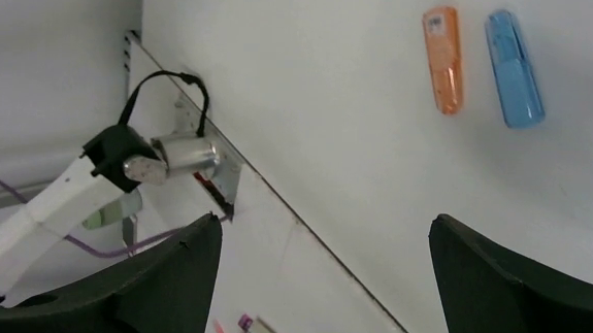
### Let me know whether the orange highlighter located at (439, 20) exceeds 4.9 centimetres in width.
no

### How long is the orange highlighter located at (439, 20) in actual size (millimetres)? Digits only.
85

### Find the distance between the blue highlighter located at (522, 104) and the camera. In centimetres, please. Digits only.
28.6

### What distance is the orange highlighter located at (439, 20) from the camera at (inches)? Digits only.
12.4

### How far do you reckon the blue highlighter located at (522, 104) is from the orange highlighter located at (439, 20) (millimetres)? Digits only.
92

